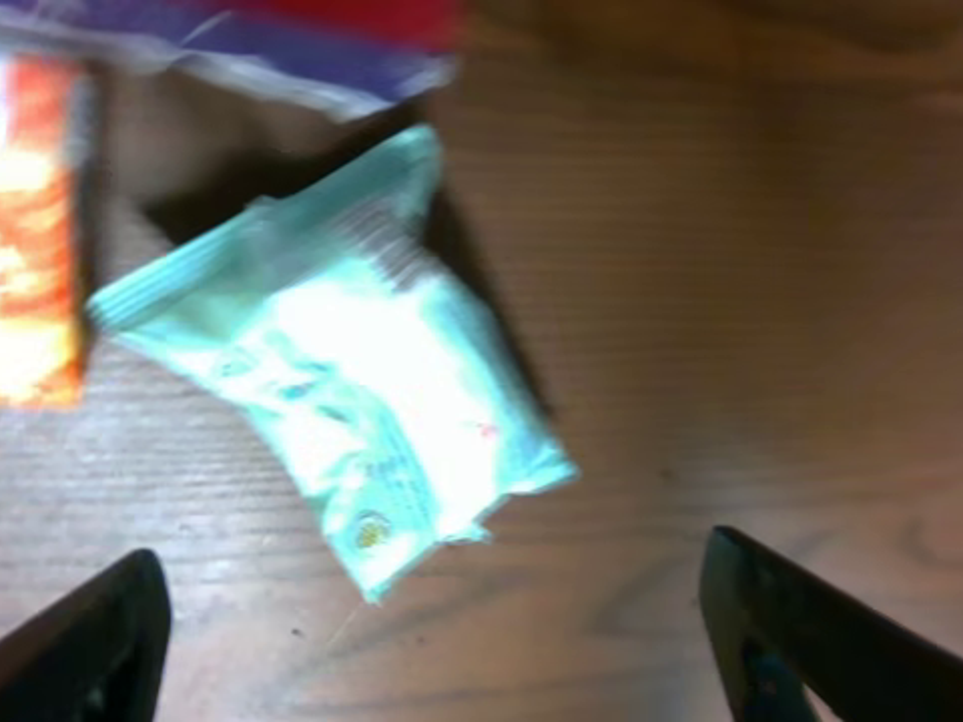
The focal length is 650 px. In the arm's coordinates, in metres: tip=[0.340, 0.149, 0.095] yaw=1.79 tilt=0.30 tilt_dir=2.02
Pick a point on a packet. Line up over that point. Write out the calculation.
Packet: at (299, 309)
Going straight down, the gripper lands at: (329, 393)
Error right in the image: about -0.006 m
Error up in the image: about 0.024 m
Image right, in the arm's axes = (cos(yaw), sin(yaw)) = (cos(1.79), sin(1.79)) = (-0.217, 0.976)
Image up, in the arm's axes = (-sin(yaw), cos(yaw)) = (-0.976, -0.217)
Move = error right * image right + error up * image up = -0.006 * (-0.217, 0.976) + 0.024 * (-0.976, -0.217) = (-0.022, -0.011) m
New position = tip + move = (0.340, 0.149) + (-0.022, -0.011) = (0.318, 0.138) m
Length of the move = sqrt((-0.022)^2 + (-0.011)^2) = 0.025 m
Lined up already (within 0.02 m)? 0.025 >= 0.02, so no
